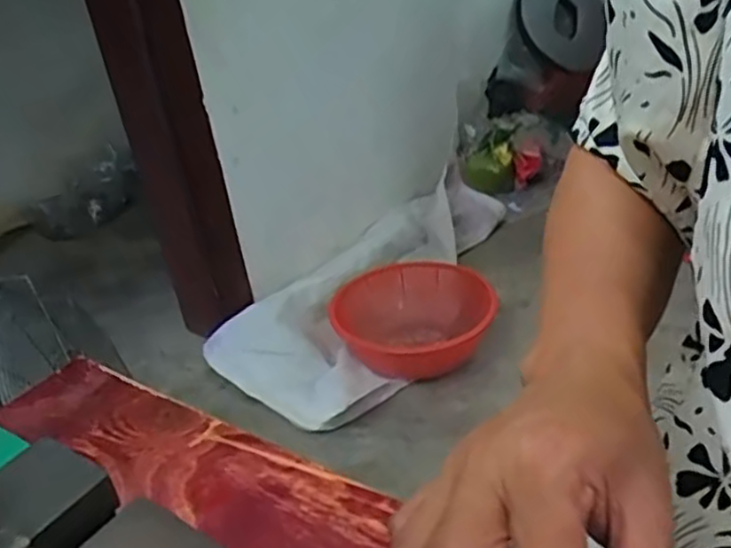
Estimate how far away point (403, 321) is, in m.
1.587
